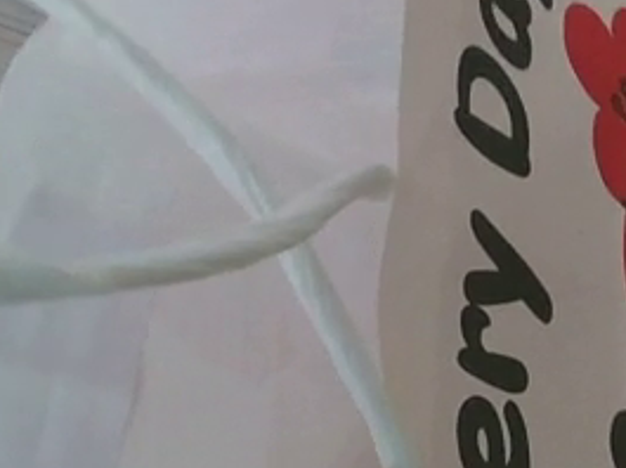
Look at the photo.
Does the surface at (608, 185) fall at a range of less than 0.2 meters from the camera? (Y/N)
Y
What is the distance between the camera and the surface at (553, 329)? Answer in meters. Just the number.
0.122
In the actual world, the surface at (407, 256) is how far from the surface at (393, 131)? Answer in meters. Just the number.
0.017
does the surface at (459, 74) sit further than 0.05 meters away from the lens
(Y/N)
Y
